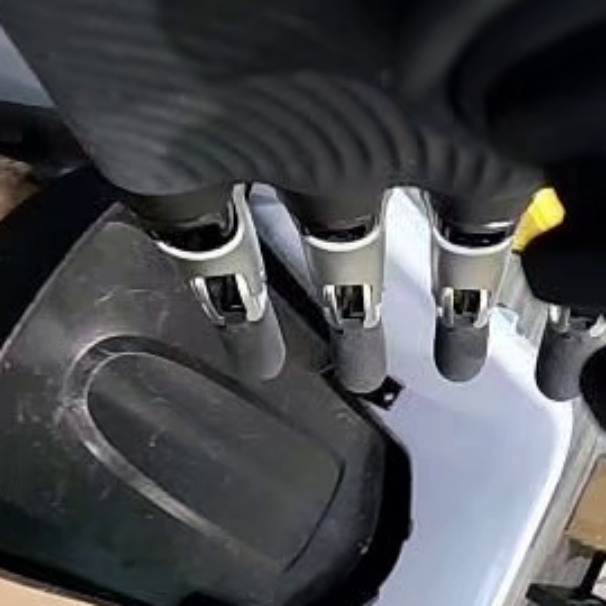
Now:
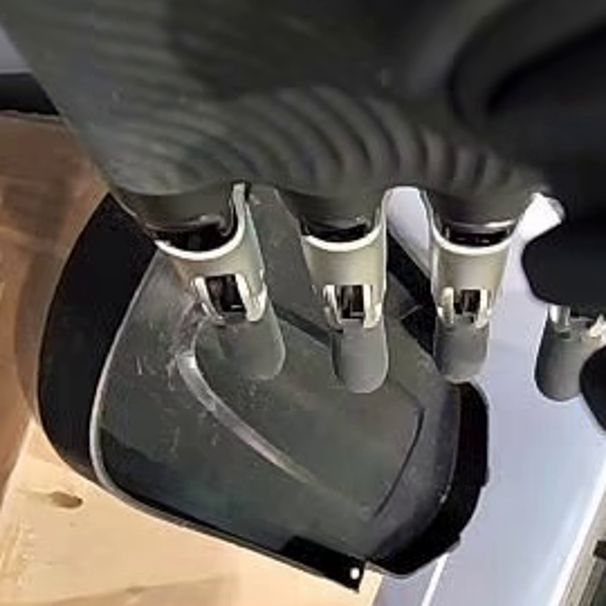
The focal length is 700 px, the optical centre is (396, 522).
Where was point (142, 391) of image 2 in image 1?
[23, 440]
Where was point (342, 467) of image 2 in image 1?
[252, 521]
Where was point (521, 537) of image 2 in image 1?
[440, 596]
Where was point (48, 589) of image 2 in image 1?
out of view
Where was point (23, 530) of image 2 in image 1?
out of view
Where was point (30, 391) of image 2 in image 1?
out of view
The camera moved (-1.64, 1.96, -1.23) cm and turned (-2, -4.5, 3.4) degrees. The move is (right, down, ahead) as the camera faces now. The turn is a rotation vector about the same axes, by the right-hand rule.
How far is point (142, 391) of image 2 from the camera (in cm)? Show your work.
Match in image 1: (23, 440)
Lens distortion: small
Without the rotation = (23, 440) rotated by (2, 4.5, -3.4) degrees = (85, 439)
Disparity in x = 85 - 142 = -57 px
Pixels from centre = 85 - 396 = -311 px
Depth = (focal length * move right - pixels from centre * move ahead) / disparity = (700 * (-1.64) - (-311) * (-1.23)) / (-57) = (-1148 - 382.53) / (-57) = -1530.53 / (-57) = 26.9 cm
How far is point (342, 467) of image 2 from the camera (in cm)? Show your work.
Match in image 1: (252, 521)
Lens distortion: small
Without the rotation = (252, 521) rotated by (2, 4.5, -3.4) degrees = (308, 504)
Disparity in y = 504 - 467 = 37 px
Pixels from centre = 504 - 522 = -18 px
Depth = (focal length * move down - pixels from centre * move ahead) / disparity = (700 * 1.96 - (-18) * (-1.23)) / 37 = (1372 - 22.14) / 37 = 1349.86 / 37 = 36.5 cm
